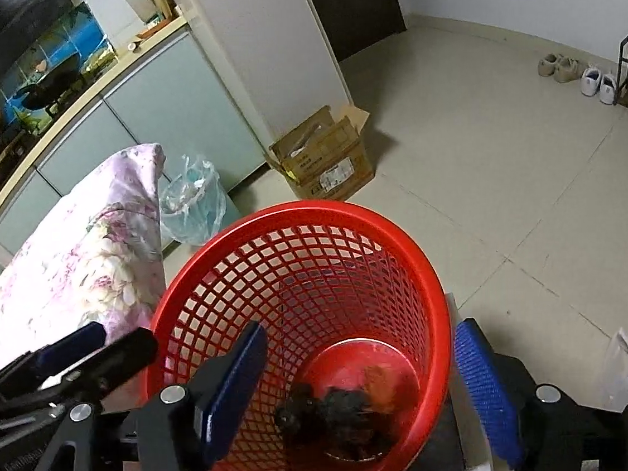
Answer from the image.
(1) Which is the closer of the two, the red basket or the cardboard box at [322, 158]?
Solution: The red basket is in front.
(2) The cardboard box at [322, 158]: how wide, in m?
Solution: My estimate is 0.282 metres.
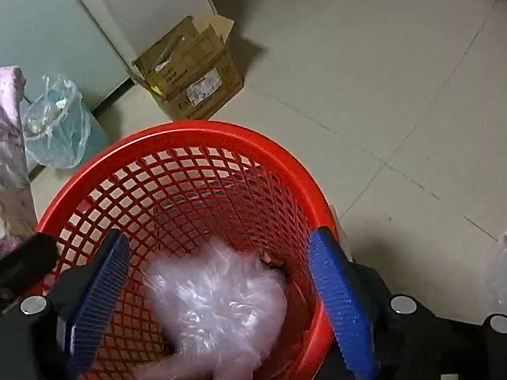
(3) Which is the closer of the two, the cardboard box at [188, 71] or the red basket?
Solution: The red basket is in front.
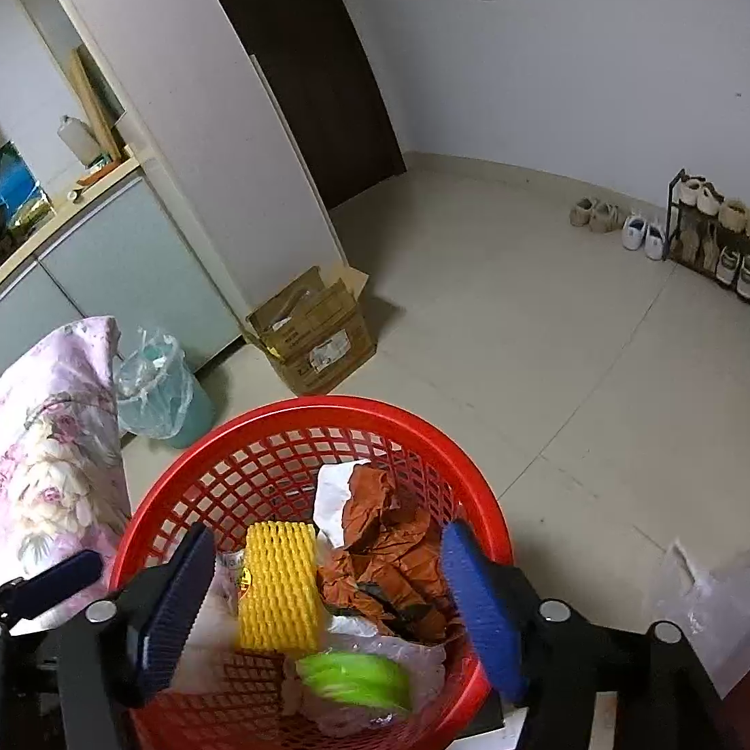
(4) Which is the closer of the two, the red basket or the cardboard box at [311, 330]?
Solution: The red basket is in front.
